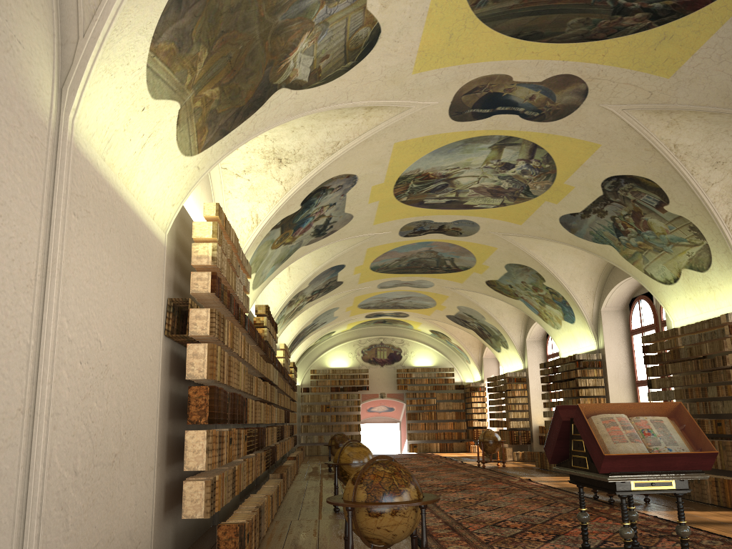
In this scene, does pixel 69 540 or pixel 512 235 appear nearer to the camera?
pixel 69 540

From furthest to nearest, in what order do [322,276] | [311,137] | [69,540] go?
[322,276]
[311,137]
[69,540]

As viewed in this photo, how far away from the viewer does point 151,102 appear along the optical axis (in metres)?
6.19

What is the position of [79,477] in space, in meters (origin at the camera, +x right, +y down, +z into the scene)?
(-2.31, 1.54, 5.11)

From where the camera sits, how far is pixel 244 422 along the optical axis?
11.4 meters

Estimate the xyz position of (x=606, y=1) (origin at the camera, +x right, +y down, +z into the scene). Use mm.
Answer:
(3357, -3983, 8846)

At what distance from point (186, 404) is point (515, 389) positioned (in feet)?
74.4

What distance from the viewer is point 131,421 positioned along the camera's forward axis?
21.3ft

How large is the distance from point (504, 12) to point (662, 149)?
5.18 meters

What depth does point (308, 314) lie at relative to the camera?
27.5 metres

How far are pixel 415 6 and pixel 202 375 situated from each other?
18.2 feet

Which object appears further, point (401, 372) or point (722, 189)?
point (401, 372)

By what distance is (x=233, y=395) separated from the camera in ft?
32.6

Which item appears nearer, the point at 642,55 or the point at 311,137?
the point at 642,55

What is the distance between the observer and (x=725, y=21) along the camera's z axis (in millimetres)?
8868

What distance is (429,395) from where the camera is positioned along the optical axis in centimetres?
3688

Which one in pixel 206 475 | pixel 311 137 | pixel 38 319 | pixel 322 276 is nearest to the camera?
pixel 38 319

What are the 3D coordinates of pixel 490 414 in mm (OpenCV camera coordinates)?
(6128, 6243, 31138)

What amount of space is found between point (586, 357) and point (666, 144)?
9873 millimetres

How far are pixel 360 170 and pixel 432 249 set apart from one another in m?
8.61

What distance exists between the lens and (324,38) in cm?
805

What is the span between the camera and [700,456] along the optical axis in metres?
6.74

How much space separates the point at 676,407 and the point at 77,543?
6.36 m
